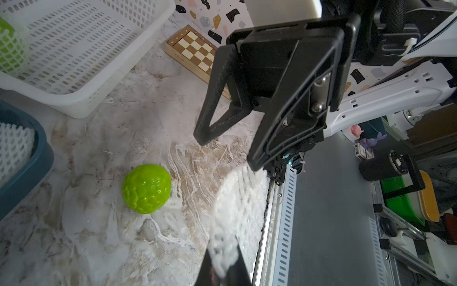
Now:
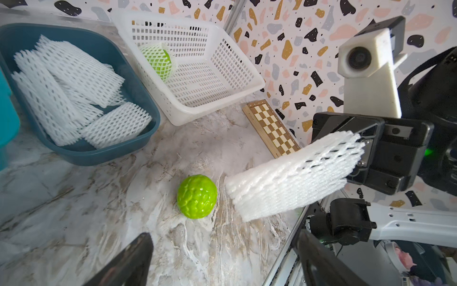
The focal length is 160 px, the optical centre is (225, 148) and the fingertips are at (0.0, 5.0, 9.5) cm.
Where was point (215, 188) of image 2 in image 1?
[165, 168]
